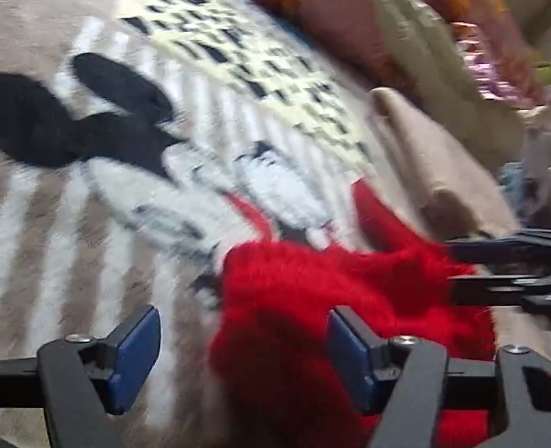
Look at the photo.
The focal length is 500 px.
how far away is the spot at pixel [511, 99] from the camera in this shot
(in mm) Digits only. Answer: 893
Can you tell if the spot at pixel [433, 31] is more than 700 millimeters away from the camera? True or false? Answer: True
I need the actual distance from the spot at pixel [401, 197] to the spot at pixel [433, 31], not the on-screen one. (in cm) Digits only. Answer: 49.6
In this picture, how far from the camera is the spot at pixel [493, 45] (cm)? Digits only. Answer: 102.7
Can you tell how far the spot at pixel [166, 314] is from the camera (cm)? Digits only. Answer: 19.2
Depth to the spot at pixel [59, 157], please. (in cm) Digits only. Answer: 20.8
